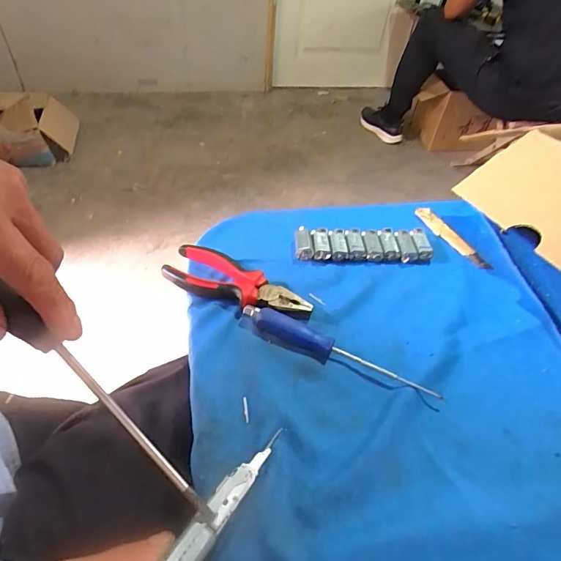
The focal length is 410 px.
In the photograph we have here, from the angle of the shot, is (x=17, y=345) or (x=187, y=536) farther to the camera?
(x=17, y=345)

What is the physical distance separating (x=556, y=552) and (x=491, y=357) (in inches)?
6.39

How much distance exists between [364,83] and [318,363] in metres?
2.346

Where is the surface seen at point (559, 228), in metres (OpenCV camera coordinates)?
(0.294, -0.054, 0.432)

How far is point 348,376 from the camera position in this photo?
1.217 ft

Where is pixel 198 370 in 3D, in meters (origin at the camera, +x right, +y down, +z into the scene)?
(-0.073, 0.080, 0.366)

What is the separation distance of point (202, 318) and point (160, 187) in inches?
52.55

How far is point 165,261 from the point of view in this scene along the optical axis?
132.5cm

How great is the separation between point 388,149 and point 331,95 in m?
0.476

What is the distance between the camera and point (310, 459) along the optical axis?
0.317 meters

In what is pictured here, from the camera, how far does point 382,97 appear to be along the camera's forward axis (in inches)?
80.65

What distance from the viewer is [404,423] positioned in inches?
13.53

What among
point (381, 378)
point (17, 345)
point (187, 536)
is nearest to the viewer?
point (187, 536)

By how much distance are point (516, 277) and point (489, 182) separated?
0.125 metres

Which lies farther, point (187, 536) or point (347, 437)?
point (347, 437)

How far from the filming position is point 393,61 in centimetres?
220.5

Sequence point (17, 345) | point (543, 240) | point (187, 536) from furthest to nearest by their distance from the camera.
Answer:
point (17, 345), point (543, 240), point (187, 536)

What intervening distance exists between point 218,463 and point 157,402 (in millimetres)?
100

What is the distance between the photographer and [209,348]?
38.1cm

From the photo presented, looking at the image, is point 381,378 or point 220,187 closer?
point 381,378

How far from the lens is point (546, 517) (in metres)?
0.301

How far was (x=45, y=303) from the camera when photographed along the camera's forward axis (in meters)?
0.226

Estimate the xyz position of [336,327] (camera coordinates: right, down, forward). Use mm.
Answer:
(56, 46, 408)
